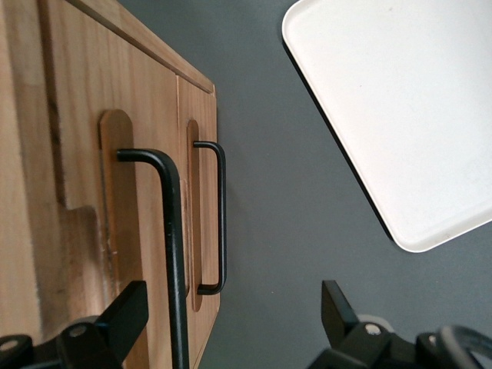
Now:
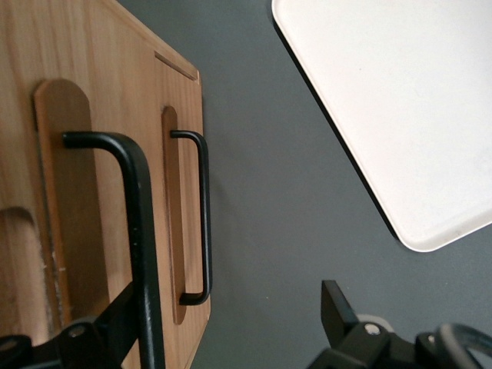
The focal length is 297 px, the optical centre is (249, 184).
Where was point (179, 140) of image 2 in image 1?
[200, 149]
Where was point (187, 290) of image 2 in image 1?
[203, 282]
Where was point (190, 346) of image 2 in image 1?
[203, 333]
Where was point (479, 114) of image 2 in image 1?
[467, 129]
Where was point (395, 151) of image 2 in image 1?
[391, 160]
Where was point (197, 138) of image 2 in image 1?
[217, 148]
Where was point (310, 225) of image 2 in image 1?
[312, 226]
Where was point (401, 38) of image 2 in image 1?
[398, 59]
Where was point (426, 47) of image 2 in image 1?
[420, 67]
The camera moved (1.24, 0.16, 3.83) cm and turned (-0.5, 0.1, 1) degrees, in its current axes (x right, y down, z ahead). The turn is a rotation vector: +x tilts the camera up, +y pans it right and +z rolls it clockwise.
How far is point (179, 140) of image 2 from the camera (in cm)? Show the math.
Match in image 1: (200, 149)
Lens distortion: small
Corrected for the turn = (200, 149) rotated by (0.5, -0.1, -1) degrees = (199, 147)
Parallax in x = 199 - 179 = 20 px
Pixels from centre = 199 - 249 = -50 px
Depth = (focal length * move right - pixels from centre * move ahead) / parallax = (297 * 1.24 - (-50) * 3.83) / 20 = (368.28 - (-191.5)) / 20 = 559.78 / 20 = 28.0 cm
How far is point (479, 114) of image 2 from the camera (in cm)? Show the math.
Match in image 1: (467, 129)
Lens distortion: small
Corrected for the turn = (467, 129) rotated by (0.5, -0.1, -1) degrees = (466, 123)
Parallax in x = 466 - 479 = -13 px
Pixels from centre = 466 - 249 = 217 px
Depth = (focal length * move right - pixels from centre * move ahead) / parallax = (297 * 1.24 - 217 * 3.83) / (-13) = (368.28 - 831.11) / (-13) = -462.83 / (-13) = 35.6 cm
